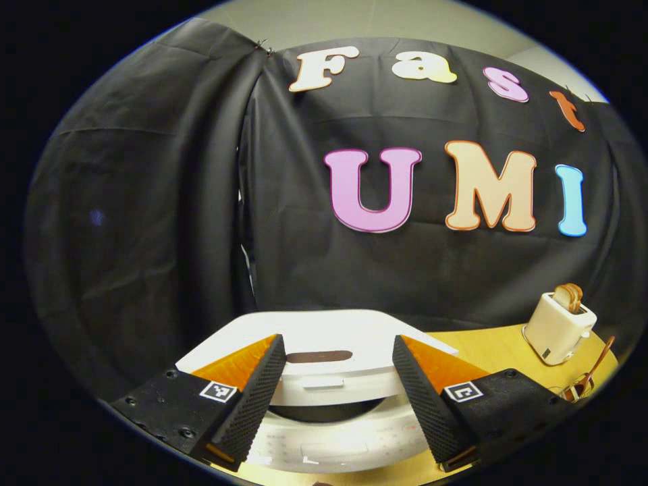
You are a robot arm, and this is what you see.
For the log: distance between the point at x=485, y=329 and the point at x=441, y=317, in cm? Answer: 18.3 centimetres
How far away does the point at x=334, y=88 sit from the point where this was shot, in cm? Answer: 57.6 centimetres
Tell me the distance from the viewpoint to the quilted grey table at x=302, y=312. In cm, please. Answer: quilted grey table not visible
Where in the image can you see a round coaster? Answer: no round coaster visible
Check which of the table at x=495, y=350 and the point at x=331, y=238 is farther from the camera. Answer: the point at x=331, y=238
